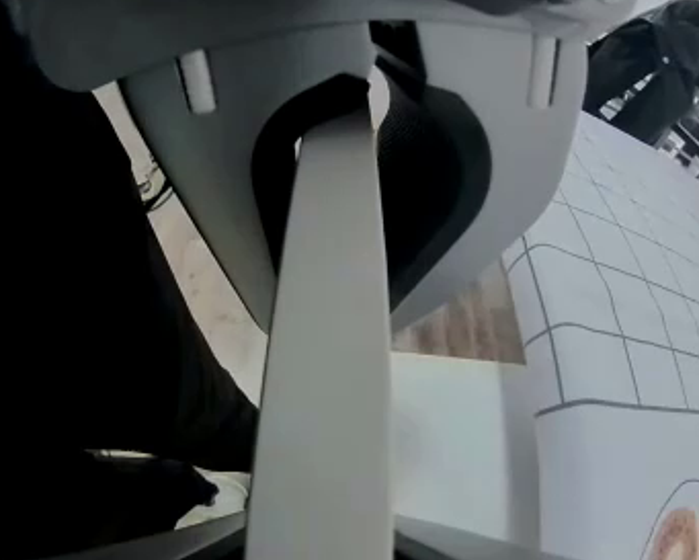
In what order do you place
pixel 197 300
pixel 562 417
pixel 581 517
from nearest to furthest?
1. pixel 581 517
2. pixel 562 417
3. pixel 197 300

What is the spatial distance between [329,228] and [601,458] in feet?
0.624

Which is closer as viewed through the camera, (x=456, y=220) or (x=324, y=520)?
(x=324, y=520)

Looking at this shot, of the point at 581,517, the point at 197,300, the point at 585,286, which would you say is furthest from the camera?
the point at 197,300

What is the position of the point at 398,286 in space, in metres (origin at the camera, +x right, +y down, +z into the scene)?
(0.015, 0.002, 0.095)

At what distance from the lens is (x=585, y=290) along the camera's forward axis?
0.664ft

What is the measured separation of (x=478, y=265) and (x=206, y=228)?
0.251 feet

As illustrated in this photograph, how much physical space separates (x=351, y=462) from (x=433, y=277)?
63 mm

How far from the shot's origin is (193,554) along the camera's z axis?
0.168 ft

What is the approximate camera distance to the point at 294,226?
70 mm

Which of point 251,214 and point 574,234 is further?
point 574,234

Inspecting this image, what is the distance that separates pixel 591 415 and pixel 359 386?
7.00 inches

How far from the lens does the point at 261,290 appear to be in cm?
9.2

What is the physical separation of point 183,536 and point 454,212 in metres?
0.117

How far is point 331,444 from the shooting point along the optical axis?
0.141 ft

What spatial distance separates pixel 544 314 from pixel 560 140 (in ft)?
0.526

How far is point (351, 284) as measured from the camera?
62mm

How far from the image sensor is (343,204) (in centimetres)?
7.6

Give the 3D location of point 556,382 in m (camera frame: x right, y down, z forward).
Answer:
(0.127, 0.056, 0.163)

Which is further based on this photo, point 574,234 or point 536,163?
point 574,234

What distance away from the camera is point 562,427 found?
0.482 ft

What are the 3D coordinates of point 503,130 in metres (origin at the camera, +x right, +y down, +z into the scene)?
(0.032, -0.033, 0.063)

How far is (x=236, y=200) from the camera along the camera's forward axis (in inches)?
2.84
